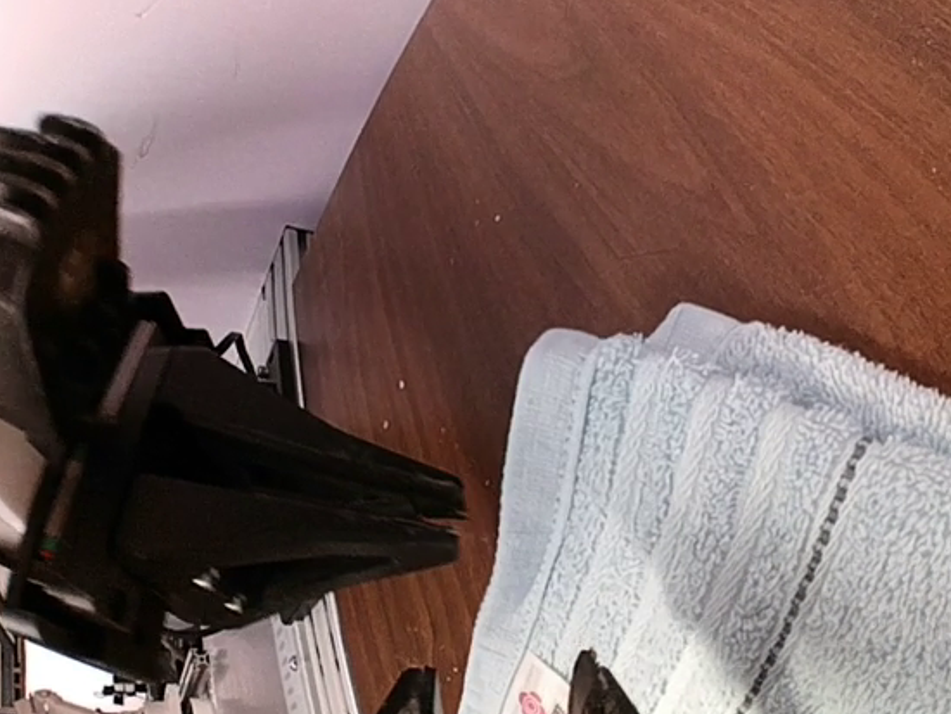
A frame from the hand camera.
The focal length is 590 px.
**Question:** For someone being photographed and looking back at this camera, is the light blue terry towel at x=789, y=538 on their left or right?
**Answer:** left

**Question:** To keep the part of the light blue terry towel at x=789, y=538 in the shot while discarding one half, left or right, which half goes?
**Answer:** left

